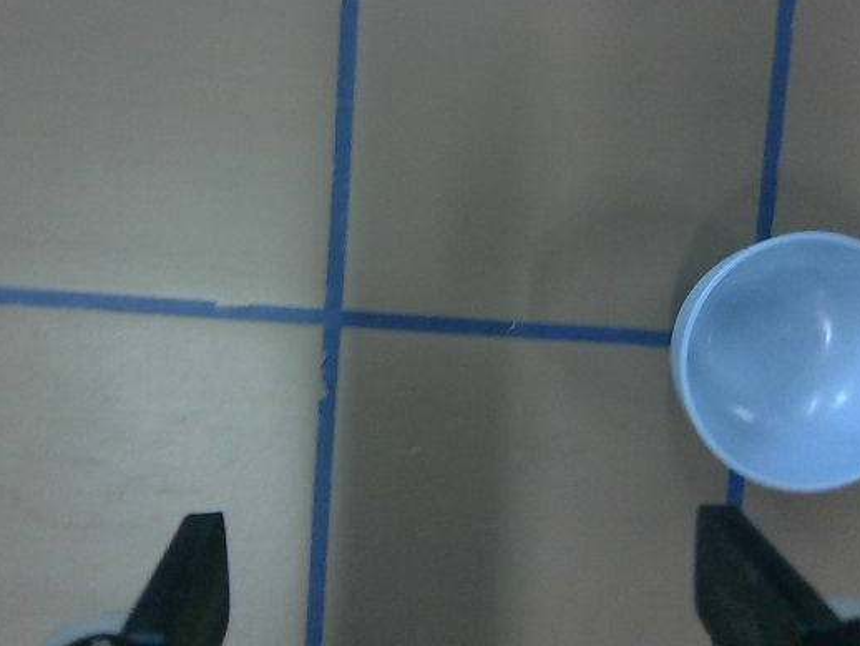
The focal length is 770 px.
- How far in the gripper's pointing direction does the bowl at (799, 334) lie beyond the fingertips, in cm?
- 28.0 cm
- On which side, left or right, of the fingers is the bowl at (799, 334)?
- Right
